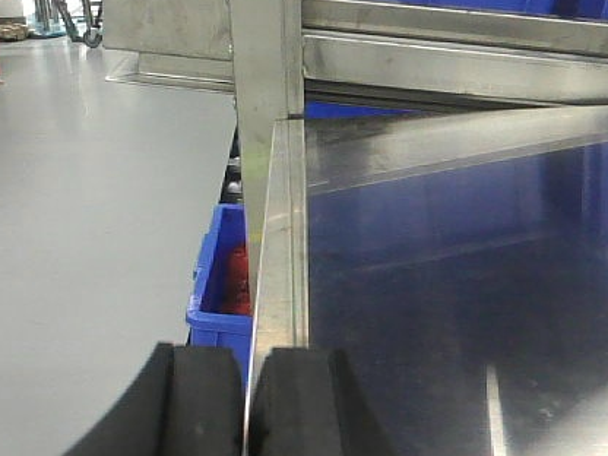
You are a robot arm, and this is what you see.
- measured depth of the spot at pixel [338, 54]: 0.649 metres.
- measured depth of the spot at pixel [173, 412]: 0.093 metres.
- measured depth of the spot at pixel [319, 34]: 0.652 metres.
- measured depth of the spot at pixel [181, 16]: 0.666 metres.
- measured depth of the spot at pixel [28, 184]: 2.454 metres.
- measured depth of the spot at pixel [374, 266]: 0.427 metres.
